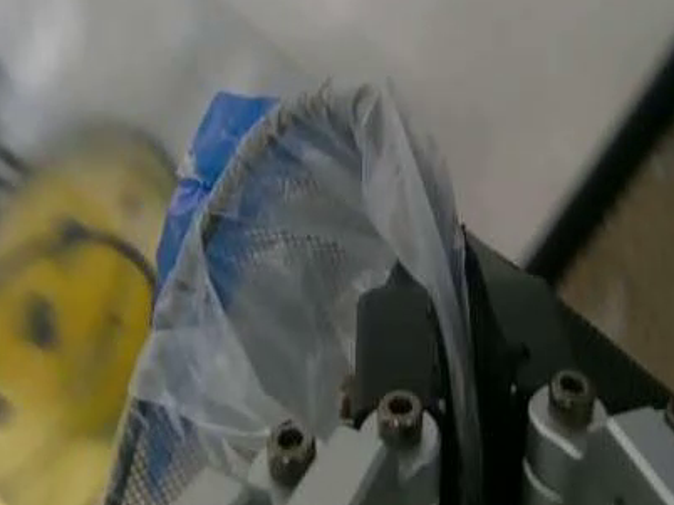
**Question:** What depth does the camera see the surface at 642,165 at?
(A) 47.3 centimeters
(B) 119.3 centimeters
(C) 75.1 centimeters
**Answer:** (A) 47.3 centimeters

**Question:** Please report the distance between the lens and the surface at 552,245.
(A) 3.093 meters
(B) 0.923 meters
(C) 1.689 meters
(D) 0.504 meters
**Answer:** (D) 0.504 meters

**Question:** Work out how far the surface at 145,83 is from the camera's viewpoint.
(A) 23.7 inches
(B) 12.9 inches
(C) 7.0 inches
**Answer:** (B) 12.9 inches

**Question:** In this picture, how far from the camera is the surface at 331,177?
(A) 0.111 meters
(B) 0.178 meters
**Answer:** (B) 0.178 meters

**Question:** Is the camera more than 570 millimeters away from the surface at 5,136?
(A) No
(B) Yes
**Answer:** (A) No

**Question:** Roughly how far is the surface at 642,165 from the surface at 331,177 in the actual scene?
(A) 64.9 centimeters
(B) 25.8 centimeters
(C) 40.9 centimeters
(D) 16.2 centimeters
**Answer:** (C) 40.9 centimeters

